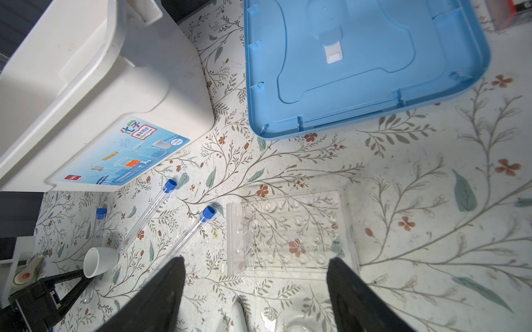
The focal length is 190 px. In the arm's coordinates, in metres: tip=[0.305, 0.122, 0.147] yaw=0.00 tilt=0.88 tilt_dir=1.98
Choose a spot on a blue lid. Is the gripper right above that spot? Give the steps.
Blue lid: pixel (359, 57)
Going straight down, the gripper lands at: (305, 244)
Error right in the picture ≈ 0.085 m
Error up in the picture ≈ 0.200 m
Picture right, in the arm's axes = (cos(yaw), sin(yaw)) = (cos(0.00), sin(0.00)) = (1.000, 0.000)
Picture up, in the arm's axes = (-sin(yaw), cos(yaw)) = (0.000, 1.000)
Move = error right · picture right + error up · picture up = 0.085 · (1.000, 0.000) + 0.200 · (0.000, 1.000) = (0.085, 0.200) m
New position = tip + move = (0.305, 0.122) + (0.085, 0.200) = (0.390, 0.322) m
Distance to move = √(0.085² + 0.200²) = 0.217 m
Lined up (within 0.02 m)? 0.217 ≥ 0.02, so no
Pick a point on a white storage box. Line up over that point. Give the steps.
White storage box: pixel (86, 101)
Going straight down, the gripper lands at: (305, 244)
Error right in the picture ≈ -0.169 m
Error up in the picture ≈ 0.128 m
Picture right, in the arm's axes = (cos(yaw), sin(yaw)) = (cos(0.00), sin(0.00)) = (1.000, 0.000)
Picture up, in the arm's axes = (-sin(yaw), cos(yaw)) = (0.000, 1.000)
Move = error right · picture right + error up · picture up = -0.169 · (1.000, 0.000) + 0.128 · (0.000, 1.000) = (-0.169, 0.128) m
New position = tip + move = (0.305, 0.122) + (-0.169, 0.128) = (0.136, 0.250) m
Distance to move = √((-0.169)² + 0.128²) = 0.212 m
Already lined up (within 0.02 m)? 0.212 ≥ 0.02, so no
